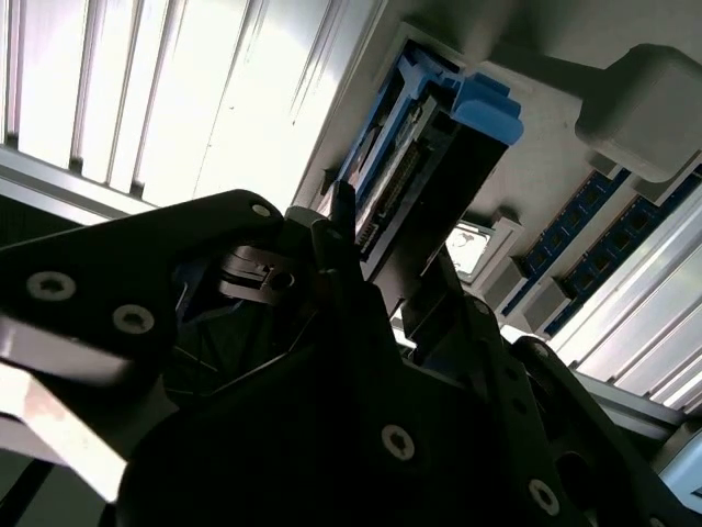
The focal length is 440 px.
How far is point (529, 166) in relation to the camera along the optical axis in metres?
0.26

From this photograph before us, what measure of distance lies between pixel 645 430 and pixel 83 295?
47.7 cm

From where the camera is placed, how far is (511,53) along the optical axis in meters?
0.21

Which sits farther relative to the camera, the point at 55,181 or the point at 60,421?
the point at 55,181

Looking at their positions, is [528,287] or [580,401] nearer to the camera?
[580,401]

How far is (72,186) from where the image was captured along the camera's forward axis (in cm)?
28.5

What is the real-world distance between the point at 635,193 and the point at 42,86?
0.37m

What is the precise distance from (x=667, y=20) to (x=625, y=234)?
117 mm

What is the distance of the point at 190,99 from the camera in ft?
0.84

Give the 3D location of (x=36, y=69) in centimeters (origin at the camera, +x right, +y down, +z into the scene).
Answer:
(-18.1, -11.1, 24.8)

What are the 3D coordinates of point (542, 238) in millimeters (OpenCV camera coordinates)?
(126, -15, 283)

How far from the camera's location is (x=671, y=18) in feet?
0.73

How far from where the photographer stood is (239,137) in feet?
0.88

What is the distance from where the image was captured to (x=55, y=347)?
0.06m

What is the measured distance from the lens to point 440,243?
12.5 centimetres

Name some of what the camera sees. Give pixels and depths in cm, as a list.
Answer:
- tray (548, 176): 26.7 cm
- disk (434, 164): 11.3 cm

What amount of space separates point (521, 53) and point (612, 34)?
6.8 centimetres

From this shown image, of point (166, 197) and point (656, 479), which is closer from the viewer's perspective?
point (656, 479)
